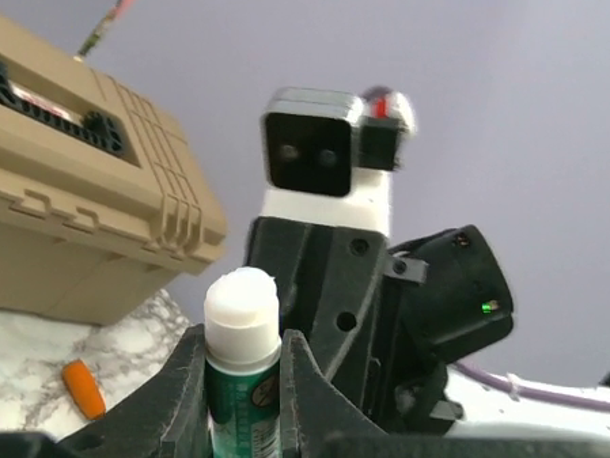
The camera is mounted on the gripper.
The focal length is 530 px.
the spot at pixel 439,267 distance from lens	0.296 m.
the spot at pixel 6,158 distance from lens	0.397 m.
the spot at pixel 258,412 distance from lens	0.126 m.
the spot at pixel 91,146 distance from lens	0.483 m.
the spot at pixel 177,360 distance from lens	0.109 m.
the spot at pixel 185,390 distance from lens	0.096 m.
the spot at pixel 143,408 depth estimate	0.086 m.
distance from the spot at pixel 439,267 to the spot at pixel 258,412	0.191 m.
